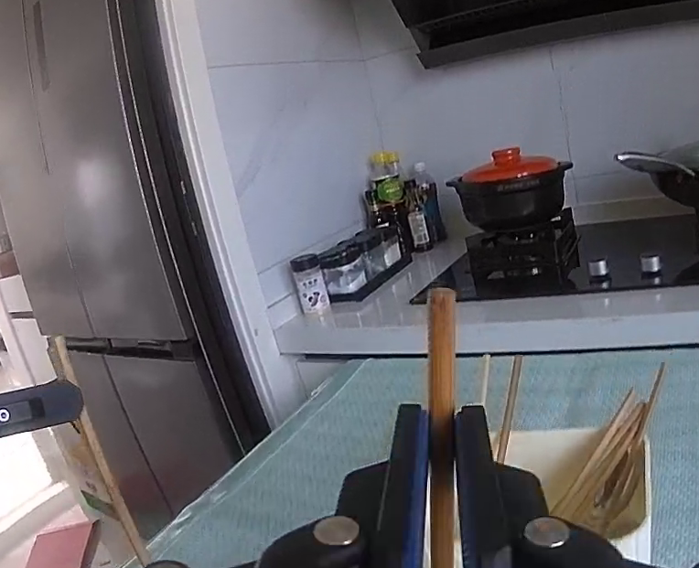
How much farther point [566, 120] is than point [175, 74] from the camera: 11.5 inches.
The straight-line distance between point [52, 41] and point [304, 478] is 44.3 inches.
Along the camera's viewing axis, point [52, 41] is 43.6 inches out.
The depth of point [581, 120] exceeds that of point [304, 478] by 20.2 inches.
The camera sees point [403, 470] at a depth of 3.7 inches.
